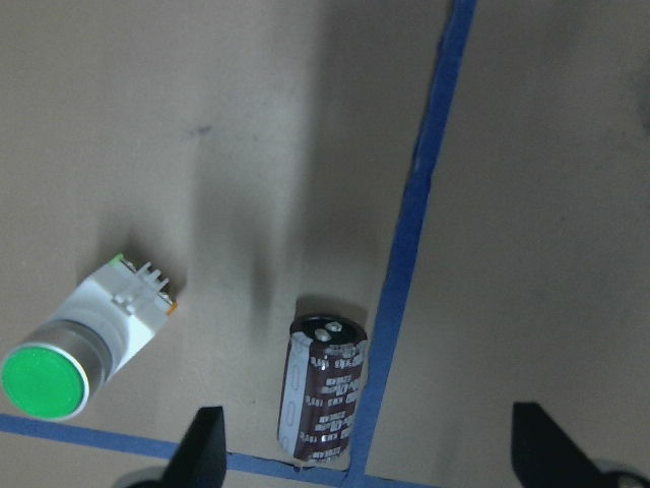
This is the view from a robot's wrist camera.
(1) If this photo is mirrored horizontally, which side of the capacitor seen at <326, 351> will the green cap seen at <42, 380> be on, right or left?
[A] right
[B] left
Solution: A
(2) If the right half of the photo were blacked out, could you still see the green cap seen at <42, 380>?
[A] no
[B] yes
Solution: B
